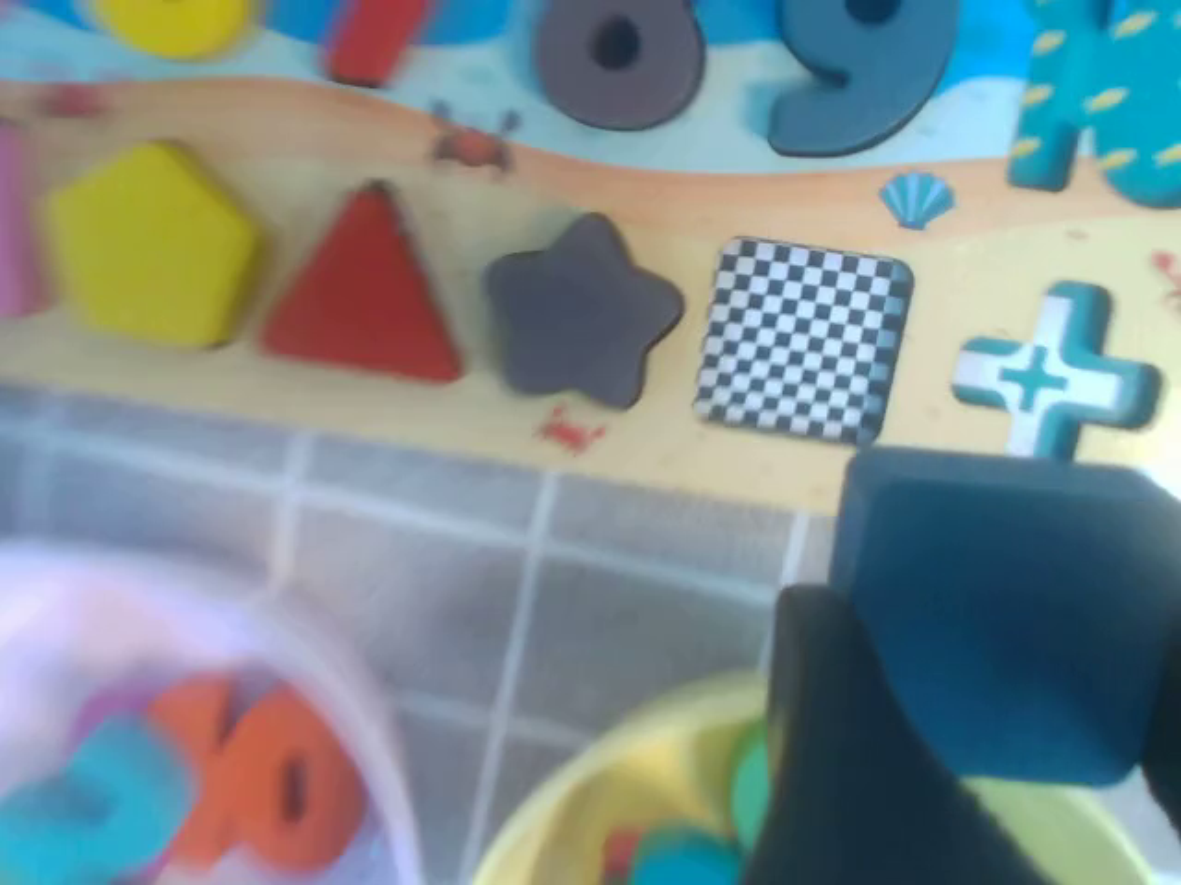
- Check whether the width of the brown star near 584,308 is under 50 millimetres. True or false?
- True
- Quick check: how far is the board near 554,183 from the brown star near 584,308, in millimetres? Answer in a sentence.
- The distance from the board near 554,183 to the brown star near 584,308 is 23 millimetres.
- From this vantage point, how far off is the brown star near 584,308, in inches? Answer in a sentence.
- The range from the camera to the brown star near 584,308 is 7.9 inches.
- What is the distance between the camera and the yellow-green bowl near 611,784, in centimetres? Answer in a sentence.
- From the viewpoint of this photo, the yellow-green bowl near 611,784 is 22.1 centimetres away.
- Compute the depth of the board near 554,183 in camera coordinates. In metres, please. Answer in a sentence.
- The z-distance from the camera to the board near 554,183 is 0.201 metres.
